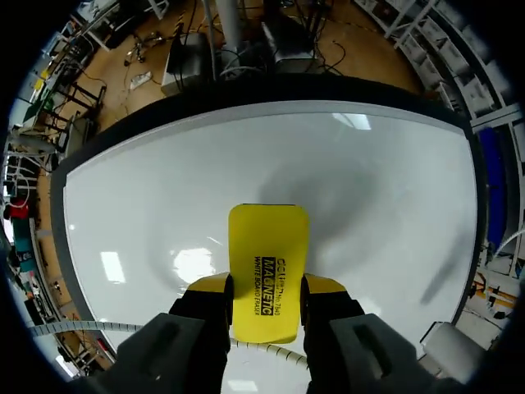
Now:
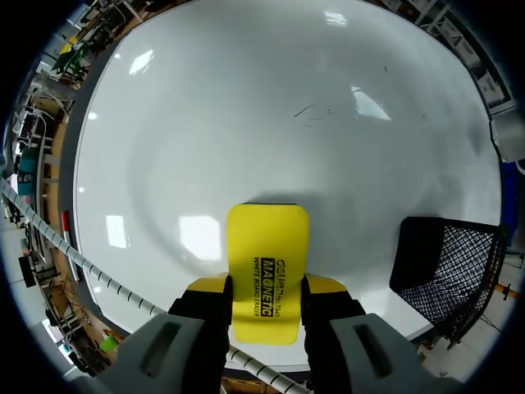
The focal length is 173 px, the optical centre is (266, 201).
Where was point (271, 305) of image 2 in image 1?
moved
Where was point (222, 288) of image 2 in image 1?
on the gripper
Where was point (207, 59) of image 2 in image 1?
hidden
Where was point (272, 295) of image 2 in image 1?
moved
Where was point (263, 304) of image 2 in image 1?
moved
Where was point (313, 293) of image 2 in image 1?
on the gripper
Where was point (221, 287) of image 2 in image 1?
on the gripper
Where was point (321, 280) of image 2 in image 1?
on the gripper
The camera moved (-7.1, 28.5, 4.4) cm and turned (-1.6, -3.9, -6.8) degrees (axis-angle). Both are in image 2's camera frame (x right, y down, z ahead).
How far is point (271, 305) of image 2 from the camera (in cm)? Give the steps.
Same point in image 1: it moved, so can't triangulate
Estimated depth ≈ 9.2 cm
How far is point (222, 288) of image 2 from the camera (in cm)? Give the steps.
Same point in image 1: it moves with the camera, so can't triangulate
Estimated depth ≈ 7.9 cm
